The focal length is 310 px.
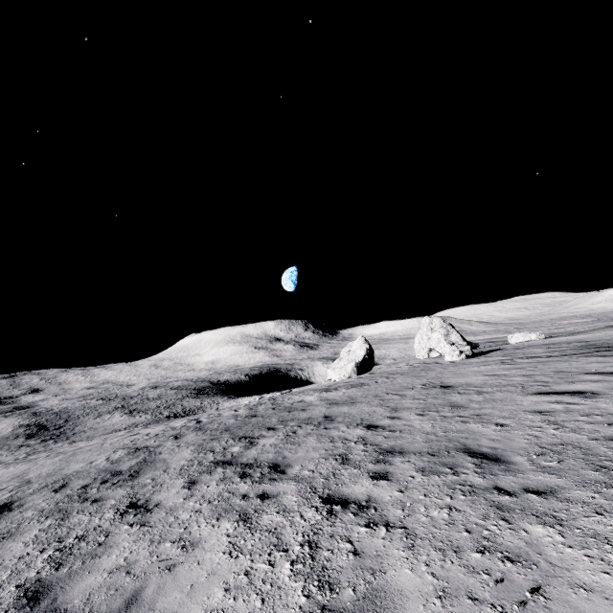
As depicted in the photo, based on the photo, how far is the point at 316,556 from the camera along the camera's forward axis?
366 cm

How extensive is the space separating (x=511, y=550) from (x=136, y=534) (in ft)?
17.4

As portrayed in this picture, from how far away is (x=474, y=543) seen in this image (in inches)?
134

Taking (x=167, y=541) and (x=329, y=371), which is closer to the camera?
(x=167, y=541)

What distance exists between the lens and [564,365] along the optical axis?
12922 millimetres

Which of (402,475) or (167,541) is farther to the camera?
(402,475)

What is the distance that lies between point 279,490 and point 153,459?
5.76 m

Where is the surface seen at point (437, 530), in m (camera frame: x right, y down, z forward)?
(1.59, 2.71, 3.72)

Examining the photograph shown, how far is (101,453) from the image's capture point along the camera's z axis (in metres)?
11.7

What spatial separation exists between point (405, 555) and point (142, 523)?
447 centimetres

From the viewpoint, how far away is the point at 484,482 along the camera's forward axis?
4605 mm

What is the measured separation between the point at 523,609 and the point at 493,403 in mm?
7275

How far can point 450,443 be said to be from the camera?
6371 millimetres

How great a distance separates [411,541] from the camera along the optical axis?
359cm

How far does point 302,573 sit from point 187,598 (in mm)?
1298

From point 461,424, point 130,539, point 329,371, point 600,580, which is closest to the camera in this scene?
point 600,580

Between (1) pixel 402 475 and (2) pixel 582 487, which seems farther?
(1) pixel 402 475

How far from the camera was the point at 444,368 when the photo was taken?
19453mm

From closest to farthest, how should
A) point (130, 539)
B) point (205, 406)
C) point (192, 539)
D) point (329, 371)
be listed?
point (192, 539)
point (130, 539)
point (329, 371)
point (205, 406)

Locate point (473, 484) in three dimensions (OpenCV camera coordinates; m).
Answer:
(2.51, 2.67, 4.60)

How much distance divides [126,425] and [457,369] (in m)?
70.5

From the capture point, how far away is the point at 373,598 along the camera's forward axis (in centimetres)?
293

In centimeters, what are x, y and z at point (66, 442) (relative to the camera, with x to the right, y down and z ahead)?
(-4200, 2373, 5366)
